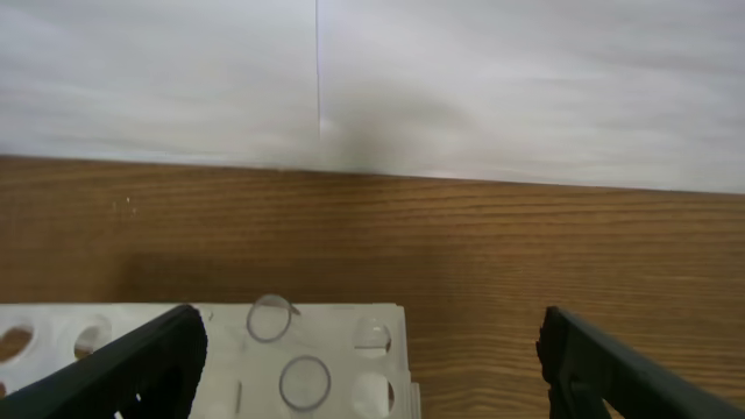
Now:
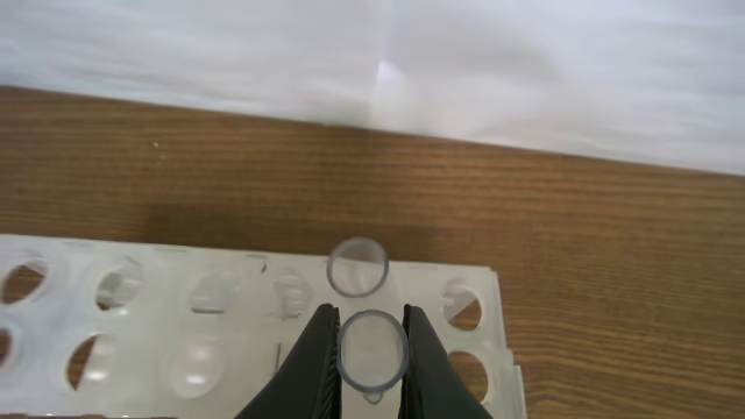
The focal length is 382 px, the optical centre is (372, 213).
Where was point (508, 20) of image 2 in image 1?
[420, 80]
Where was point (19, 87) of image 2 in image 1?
[0, 155]
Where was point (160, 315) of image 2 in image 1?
hidden
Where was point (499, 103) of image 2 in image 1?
[429, 143]
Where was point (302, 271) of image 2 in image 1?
[237, 315]
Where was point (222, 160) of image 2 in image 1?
[187, 209]
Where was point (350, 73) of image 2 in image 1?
[295, 128]
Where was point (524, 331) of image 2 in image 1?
[458, 344]
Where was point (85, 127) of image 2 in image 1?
[62, 188]
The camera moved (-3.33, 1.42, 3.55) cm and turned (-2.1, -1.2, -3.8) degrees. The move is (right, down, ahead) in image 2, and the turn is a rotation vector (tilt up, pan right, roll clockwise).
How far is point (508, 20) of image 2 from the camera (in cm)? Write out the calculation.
In image 1: (420, 80)
Lens distortion: small
Without the rotation = (420, 80) rotated by (2.1, 1.2, 3.8) degrees = (438, 67)
Disparity in x = 438 - 508 = -70 px
Pixels from centre = 438 - 372 = 66 px
Depth = (focal length * move right - pixels from centre * move ahead) / disparity = (382 * (-3.33) - 66 * 3.55) / (-70) = (-1272.06 - 234.3) / (-70) = -1506.36 / (-70) = 21.5 cm
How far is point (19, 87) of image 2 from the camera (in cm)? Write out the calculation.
In image 1: (0, 155)
Lens distortion: small
Without the rotation = (0, 155) rotated by (2.1, 1.2, 3.8) degrees = (18, 118)
Disparity in y = 118 - 87 = 31 px
Pixels from centre = 118 - 213 = -95 px
Depth = (focal length * move down - pixels from centre * move ahead) / disparity = (382 * 1.42 - (-95) * 3.55) / 31 = (542.44 - (-337.25)) / 31 = 879.69 / 31 = 28.4 cm
